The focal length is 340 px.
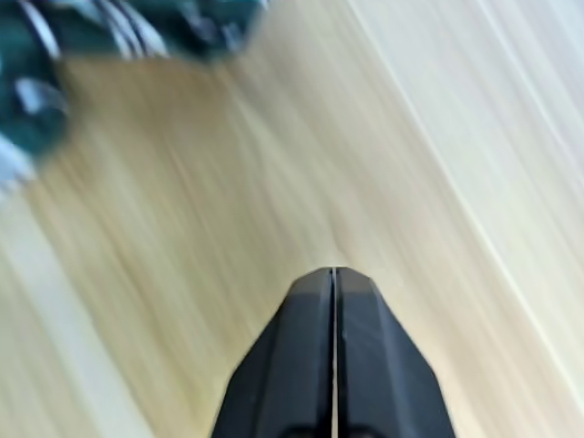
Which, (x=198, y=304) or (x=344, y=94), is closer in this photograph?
(x=198, y=304)

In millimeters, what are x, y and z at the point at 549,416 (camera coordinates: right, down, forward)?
(120, 92, 146)

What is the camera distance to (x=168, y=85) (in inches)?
5.22

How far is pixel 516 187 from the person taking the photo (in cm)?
19.9

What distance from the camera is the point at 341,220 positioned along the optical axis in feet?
0.470

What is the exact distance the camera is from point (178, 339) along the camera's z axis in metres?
0.110

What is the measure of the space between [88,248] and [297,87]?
0.108 metres

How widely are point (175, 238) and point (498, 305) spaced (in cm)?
15.1

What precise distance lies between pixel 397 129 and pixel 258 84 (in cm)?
7.3

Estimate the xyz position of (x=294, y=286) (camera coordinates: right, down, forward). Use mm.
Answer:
(1, 16, 80)

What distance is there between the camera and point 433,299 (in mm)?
145

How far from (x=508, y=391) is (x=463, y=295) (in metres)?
0.046

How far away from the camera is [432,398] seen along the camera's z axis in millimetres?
56

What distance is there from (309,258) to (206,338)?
0.160 feet

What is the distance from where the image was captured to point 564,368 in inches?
6.38

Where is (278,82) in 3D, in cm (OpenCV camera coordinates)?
(-0.6, -5.9, 15.4)

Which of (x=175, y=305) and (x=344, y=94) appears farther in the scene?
(x=344, y=94)

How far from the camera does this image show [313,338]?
0.065 metres

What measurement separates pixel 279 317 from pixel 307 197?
3.07 inches

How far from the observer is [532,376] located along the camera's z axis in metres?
0.151

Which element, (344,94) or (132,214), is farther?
(344,94)
